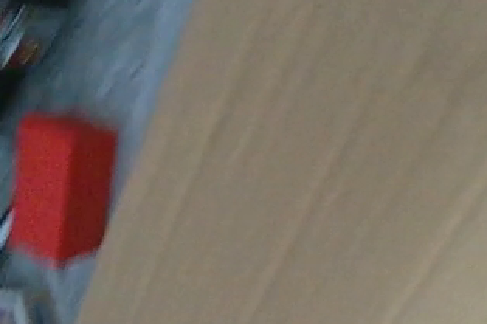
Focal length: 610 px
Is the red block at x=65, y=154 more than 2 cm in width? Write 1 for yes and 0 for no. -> 1
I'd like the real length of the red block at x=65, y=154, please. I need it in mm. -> 63 mm.
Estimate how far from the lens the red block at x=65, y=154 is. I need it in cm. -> Depth: 24.5 cm.
